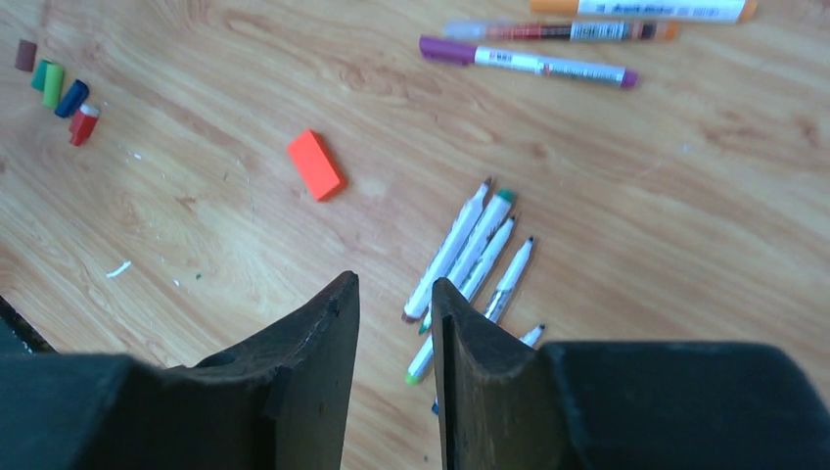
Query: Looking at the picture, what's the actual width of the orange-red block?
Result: ~2.7 centimeters
